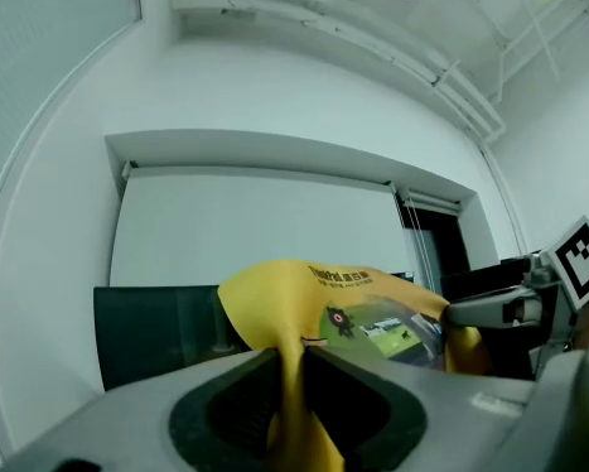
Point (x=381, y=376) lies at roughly 2.6 inches from the camera.
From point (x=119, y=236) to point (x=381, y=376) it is 30.7 inches.
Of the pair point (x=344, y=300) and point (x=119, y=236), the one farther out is point (x=119, y=236).
